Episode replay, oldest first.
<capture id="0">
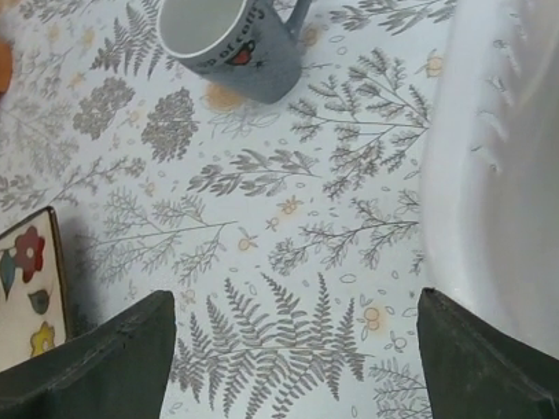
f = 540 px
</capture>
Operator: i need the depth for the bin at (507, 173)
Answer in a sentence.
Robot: The range from the camera to the bin at (507, 173) is 0.176 m.
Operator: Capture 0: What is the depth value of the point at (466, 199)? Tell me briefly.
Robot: The point at (466, 199) is at a depth of 0.160 m.
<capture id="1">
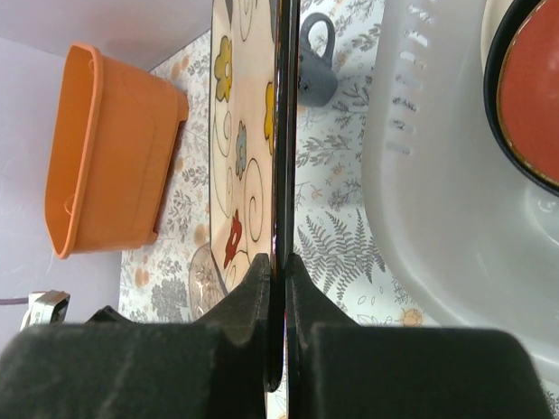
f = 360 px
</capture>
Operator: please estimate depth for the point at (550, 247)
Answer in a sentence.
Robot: In camera coordinates, the point at (550, 247) has a depth of 0.247 m.
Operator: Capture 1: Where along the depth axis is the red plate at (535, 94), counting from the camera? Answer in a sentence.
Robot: The z-distance from the camera to the red plate at (535, 94) is 0.181 m.
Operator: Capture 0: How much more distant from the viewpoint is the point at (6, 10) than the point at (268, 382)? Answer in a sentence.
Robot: From the viewpoint, the point at (6, 10) is farther than the point at (268, 382) by approximately 0.285 m.
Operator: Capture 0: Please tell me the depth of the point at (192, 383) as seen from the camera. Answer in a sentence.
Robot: The estimated depth of the point at (192, 383) from the camera is 0.370 m.
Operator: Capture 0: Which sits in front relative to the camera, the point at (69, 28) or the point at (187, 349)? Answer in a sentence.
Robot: For the point at (69, 28) versus the point at (187, 349), closer to the camera is the point at (187, 349).
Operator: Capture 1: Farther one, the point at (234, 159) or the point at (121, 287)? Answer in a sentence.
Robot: Seen from the camera, of the point at (234, 159) and the point at (121, 287) the further one is the point at (121, 287).
